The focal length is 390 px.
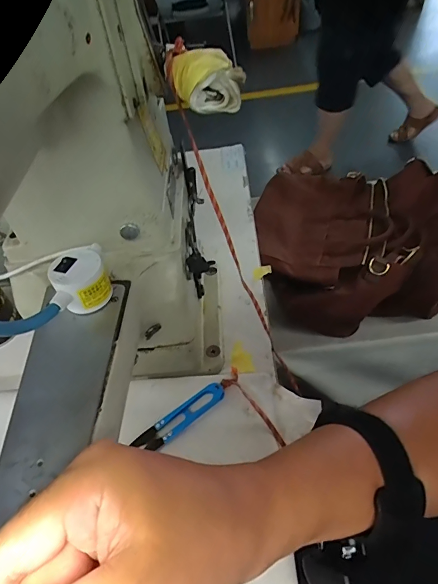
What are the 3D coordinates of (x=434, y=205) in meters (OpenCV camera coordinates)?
(0.387, -0.155, 0.708)

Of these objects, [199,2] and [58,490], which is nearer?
[58,490]

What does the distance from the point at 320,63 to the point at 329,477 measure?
85.09 inches

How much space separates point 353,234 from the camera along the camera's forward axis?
2.278 feet

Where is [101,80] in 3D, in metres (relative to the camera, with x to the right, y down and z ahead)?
(-0.066, -0.118, 0.220)

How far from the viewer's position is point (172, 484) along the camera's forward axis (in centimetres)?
16.9

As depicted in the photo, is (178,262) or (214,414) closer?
(178,262)

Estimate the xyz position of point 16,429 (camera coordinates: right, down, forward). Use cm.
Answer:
(-11.6, 7.9, 22.7)

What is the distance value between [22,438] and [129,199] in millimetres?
168

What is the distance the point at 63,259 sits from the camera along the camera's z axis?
0.893 feet

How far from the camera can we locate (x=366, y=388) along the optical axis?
76.0cm

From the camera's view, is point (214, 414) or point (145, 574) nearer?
point (145, 574)

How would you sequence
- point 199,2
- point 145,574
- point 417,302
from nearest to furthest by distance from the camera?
point 145,574 < point 417,302 < point 199,2

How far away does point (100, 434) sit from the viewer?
0.752 ft

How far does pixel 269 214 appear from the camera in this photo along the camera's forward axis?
748mm

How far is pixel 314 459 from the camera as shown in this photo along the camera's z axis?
0.213 metres

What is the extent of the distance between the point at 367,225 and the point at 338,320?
18.6cm

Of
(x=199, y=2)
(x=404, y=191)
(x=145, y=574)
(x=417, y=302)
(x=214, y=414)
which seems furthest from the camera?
(x=199, y=2)

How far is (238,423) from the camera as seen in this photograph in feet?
1.155

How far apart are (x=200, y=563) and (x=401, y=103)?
6.785 ft

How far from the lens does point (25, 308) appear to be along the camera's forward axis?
0.335 meters

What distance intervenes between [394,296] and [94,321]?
0.484 metres

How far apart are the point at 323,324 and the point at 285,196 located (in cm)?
28.5
